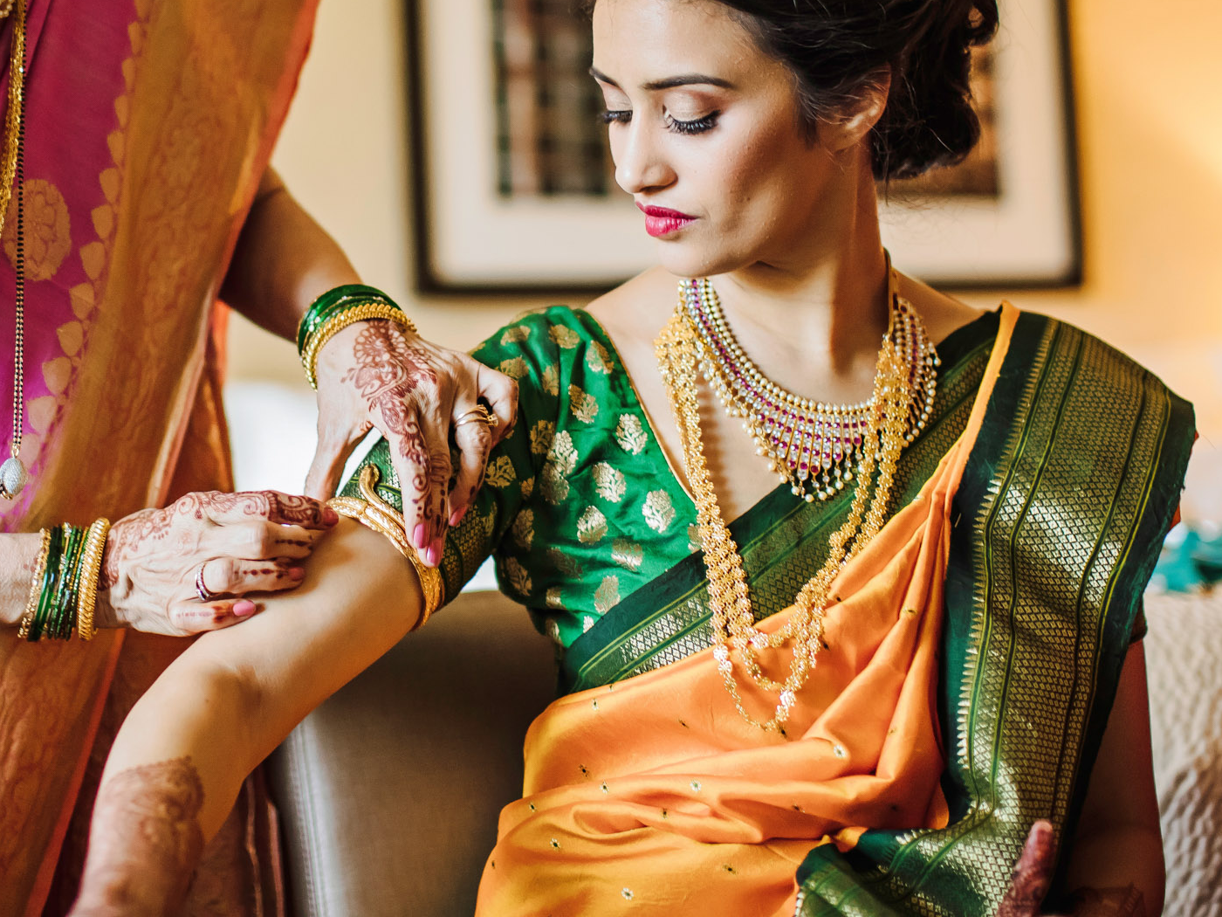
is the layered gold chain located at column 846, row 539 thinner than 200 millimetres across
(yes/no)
Yes.
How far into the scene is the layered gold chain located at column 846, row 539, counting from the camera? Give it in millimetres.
~1110 millimetres.
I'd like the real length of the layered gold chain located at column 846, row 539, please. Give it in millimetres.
~279 millimetres.
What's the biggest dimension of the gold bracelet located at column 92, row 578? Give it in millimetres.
~62 millimetres.
